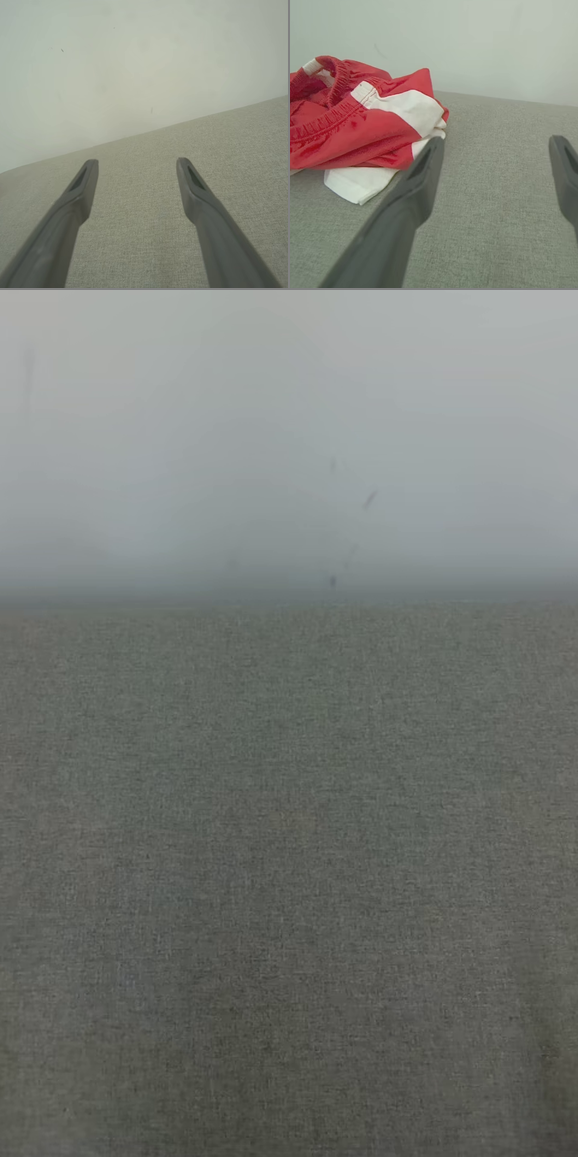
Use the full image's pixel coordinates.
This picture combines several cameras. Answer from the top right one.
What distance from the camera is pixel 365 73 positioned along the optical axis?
35.8 centimetres

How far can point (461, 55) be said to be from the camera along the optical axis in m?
0.615

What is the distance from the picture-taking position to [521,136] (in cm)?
34.5

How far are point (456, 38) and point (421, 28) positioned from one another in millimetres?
83

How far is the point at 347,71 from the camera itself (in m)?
0.336

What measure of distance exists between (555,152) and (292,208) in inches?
10.47

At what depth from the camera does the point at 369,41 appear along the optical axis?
66.2 cm

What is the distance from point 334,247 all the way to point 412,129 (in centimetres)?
12.4

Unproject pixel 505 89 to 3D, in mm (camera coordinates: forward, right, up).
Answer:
(626, 175, 136)

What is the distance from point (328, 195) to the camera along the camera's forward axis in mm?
291

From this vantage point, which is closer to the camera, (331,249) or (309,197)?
(331,249)

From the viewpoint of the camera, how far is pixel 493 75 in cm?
61.7

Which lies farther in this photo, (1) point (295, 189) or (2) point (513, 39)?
(2) point (513, 39)

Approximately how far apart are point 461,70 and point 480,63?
50mm

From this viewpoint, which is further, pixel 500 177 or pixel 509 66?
pixel 509 66

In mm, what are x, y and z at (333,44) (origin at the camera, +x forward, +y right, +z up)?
(692, -242, 246)

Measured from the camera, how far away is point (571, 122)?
1.247 ft
